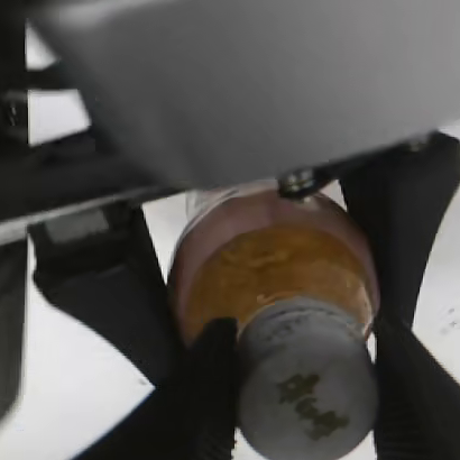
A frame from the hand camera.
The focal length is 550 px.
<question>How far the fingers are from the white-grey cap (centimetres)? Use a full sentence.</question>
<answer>The separation between the fingertips and the white-grey cap measures 1.9 cm.</answer>
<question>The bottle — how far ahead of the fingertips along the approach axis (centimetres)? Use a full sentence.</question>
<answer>For the fingertips to be even with the bottle, the arm must advance 2.0 cm.</answer>
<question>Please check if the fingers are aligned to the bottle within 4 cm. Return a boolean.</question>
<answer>true</answer>
